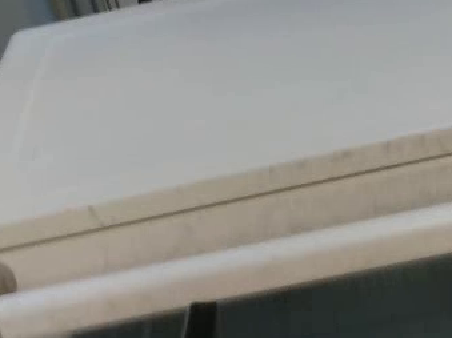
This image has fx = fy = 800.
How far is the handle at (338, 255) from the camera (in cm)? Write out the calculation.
Physical span ~ 2.3 cm
Edges: (332, 227), (342, 274)
Span in the image = sqrt((342 - 332)**2 + (274 - 227)**2) = 48 px
Distance = focal length * physical span / span in the image = 800 * 2.3 / 48 = 38.3 cm
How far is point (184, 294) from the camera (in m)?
0.40
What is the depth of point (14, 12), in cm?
115.0
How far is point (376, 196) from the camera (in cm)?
43.3
